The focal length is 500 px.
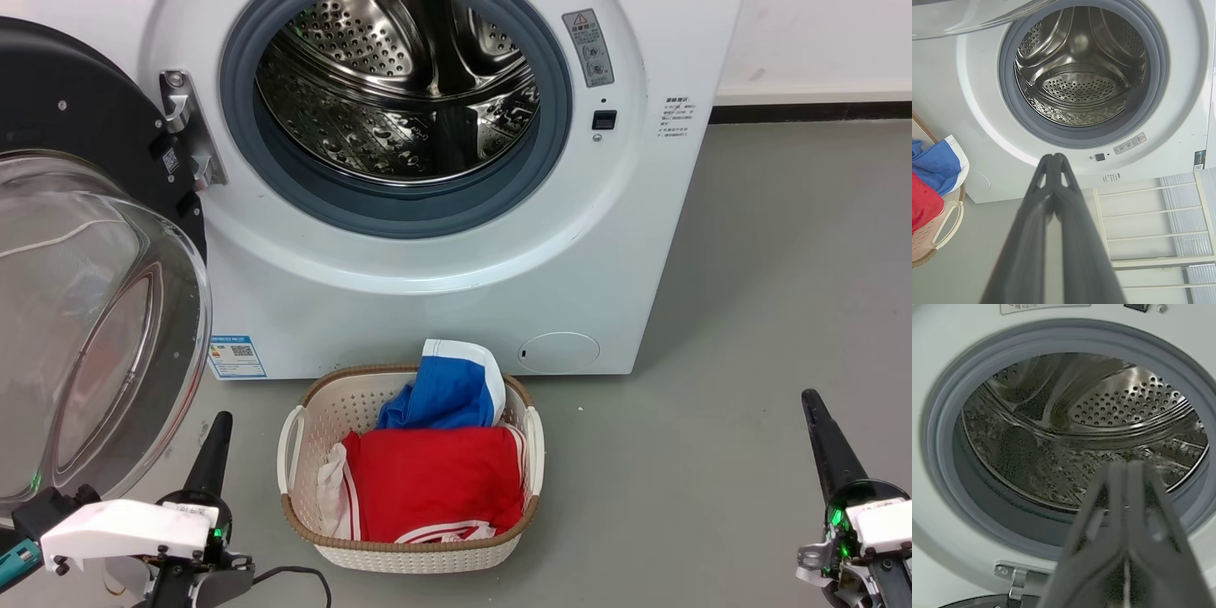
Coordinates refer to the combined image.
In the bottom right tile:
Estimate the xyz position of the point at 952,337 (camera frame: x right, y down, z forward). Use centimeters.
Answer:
(-10.1, -10.7, 46.8)

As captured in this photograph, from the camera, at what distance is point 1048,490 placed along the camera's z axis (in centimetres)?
83.6

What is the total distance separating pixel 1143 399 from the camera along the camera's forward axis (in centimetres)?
92.4

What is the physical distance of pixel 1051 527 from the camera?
2.252 ft

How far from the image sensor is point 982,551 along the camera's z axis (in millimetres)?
673

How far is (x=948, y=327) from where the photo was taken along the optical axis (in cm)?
46.1

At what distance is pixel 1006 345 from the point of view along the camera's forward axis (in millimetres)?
470

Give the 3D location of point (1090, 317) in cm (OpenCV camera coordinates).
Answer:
(2.3, -12.3, 44.7)

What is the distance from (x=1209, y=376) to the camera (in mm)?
473

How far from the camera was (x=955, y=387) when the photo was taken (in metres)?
0.499

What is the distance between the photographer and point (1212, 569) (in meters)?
0.641

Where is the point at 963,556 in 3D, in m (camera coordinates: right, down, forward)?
(-0.131, 0.132, 0.680)

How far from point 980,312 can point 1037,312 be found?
0.049 m
